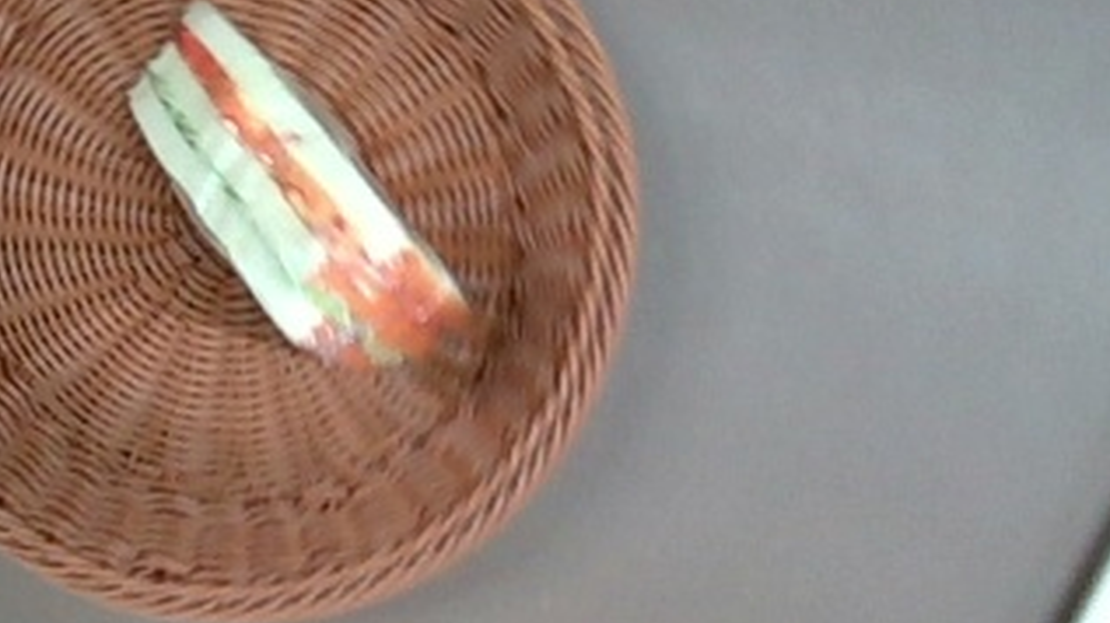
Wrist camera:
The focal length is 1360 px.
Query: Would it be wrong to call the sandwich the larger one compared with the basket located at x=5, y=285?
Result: yes
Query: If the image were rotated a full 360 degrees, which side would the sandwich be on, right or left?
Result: left
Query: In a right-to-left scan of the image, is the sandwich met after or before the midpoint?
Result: after
